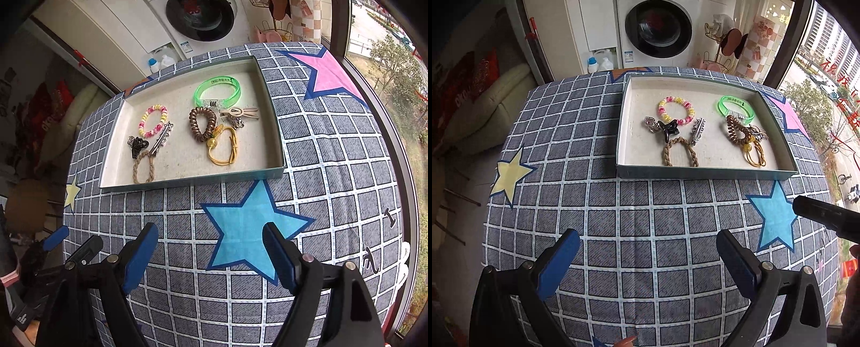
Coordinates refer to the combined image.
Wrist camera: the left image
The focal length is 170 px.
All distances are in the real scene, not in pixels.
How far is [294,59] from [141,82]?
1.192ft

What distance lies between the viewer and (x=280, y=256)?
0.083m

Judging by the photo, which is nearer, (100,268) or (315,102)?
(100,268)

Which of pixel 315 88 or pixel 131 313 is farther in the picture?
pixel 315 88

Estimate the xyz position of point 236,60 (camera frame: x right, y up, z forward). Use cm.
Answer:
(4.7, 21.1, 22.5)

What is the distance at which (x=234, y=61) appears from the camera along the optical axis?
0.226 meters

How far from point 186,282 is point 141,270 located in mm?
133

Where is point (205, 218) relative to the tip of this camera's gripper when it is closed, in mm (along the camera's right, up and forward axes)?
(-6, -10, 75)

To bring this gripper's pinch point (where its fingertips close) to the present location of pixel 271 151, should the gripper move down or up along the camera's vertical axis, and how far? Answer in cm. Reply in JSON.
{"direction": "up", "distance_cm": 7.4}

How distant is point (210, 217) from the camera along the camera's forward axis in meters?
0.202

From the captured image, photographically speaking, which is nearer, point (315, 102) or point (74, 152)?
point (315, 102)

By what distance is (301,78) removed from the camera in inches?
8.19

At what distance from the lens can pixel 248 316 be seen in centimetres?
15.0

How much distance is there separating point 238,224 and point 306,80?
25.8cm

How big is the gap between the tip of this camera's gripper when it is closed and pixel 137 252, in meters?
0.064

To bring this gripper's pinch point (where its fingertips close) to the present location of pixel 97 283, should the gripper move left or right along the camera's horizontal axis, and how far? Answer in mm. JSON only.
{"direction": "left", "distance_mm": 58}

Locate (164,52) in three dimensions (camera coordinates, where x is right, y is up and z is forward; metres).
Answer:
(-0.373, 1.078, 1.015)

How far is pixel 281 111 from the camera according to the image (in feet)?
0.675

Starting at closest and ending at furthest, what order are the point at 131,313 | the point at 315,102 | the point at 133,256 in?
the point at 131,313, the point at 133,256, the point at 315,102

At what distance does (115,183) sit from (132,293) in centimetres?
20.4

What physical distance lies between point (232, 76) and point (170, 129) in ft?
0.492

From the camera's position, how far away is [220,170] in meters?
0.211

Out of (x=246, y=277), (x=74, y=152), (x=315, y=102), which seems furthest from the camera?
(x=74, y=152)

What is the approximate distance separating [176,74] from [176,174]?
194mm

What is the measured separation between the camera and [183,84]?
0.280m

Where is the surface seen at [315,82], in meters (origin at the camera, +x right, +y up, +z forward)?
(0.180, 0.168, 0.197)

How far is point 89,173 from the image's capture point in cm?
33.1
